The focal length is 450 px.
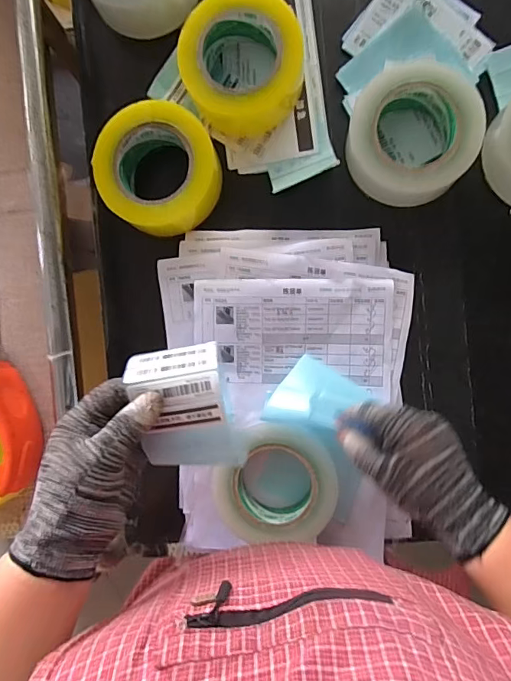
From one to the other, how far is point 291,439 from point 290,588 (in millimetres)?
171

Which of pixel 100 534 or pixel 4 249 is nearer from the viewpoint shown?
pixel 100 534

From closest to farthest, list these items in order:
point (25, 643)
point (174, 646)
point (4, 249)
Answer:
1. point (174, 646)
2. point (25, 643)
3. point (4, 249)

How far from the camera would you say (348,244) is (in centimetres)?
47.6

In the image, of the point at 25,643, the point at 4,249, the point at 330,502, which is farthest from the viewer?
the point at 4,249

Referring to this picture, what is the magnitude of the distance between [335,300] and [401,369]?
0.10 m

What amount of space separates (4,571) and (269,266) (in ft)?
1.14

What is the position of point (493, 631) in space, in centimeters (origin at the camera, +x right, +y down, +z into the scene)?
(14.9, 18.1, 27.4)

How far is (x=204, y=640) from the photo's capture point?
0.811ft

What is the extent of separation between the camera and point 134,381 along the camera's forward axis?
34.4 cm

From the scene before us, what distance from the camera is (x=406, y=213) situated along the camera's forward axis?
0.47 m

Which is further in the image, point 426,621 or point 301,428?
point 301,428

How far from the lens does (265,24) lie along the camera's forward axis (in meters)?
0.47

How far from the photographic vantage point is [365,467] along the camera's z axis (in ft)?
1.27

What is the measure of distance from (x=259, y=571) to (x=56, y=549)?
0.14 meters

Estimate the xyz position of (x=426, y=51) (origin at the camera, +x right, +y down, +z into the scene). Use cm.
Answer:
(18.1, -30.4, 48.2)

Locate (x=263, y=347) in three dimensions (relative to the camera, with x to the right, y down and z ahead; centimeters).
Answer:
(0.9, 0.8, 49.0)

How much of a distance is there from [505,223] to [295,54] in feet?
0.89

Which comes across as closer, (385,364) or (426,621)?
(426,621)

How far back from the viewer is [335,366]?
48.3cm

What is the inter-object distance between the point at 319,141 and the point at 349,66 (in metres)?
0.09

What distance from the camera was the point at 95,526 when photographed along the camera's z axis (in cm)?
30.6

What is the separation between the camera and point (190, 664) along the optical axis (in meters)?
0.23
